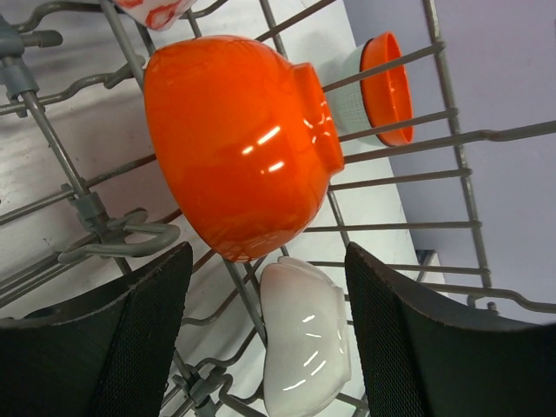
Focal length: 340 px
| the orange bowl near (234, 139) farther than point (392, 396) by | 34 millimetres |
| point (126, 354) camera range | 86 millimetres |
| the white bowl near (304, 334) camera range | 172 millimetres |
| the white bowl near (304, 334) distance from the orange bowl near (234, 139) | 105 millimetres |
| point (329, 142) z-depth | 144 millimetres |
